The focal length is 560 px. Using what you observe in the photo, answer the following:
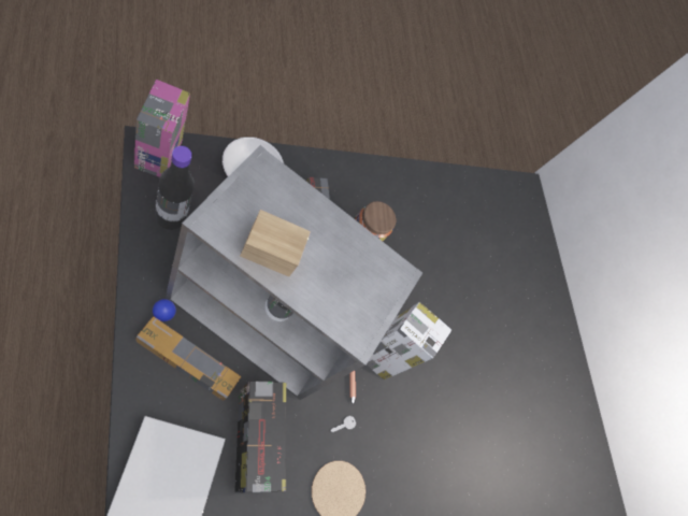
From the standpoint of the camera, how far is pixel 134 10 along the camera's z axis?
222.0 cm

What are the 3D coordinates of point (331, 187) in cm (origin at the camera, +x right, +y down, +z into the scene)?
(-2.8, -16.0, 126.2)

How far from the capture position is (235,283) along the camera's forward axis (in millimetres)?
918

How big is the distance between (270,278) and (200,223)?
0.404ft

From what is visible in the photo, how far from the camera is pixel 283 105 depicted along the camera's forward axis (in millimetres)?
2300

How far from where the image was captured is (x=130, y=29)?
2.179 metres

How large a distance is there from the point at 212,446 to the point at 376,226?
0.501m

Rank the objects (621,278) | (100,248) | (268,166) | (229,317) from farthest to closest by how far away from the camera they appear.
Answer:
1. (100,248)
2. (621,278)
3. (229,317)
4. (268,166)

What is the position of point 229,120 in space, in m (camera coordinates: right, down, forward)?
(-0.450, -0.538, 2.181)

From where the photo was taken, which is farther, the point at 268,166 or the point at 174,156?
the point at 174,156

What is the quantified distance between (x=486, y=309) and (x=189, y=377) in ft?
2.228

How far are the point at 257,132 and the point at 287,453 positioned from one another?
4.883ft

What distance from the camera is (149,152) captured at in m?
1.051

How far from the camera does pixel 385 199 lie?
1.302m

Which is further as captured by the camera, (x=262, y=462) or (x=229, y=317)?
(x=229, y=317)

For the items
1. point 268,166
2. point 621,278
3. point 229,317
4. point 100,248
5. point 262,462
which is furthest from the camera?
point 100,248

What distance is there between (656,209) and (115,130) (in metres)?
1.731

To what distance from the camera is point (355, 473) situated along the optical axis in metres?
1.035

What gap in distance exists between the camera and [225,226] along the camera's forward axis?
0.777 m

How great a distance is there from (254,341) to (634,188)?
2.910ft

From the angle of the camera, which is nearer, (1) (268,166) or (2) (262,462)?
(1) (268,166)

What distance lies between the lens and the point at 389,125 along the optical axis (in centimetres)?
246.6

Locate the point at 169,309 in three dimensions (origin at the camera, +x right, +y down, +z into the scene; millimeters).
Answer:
(-313, 91, 994)
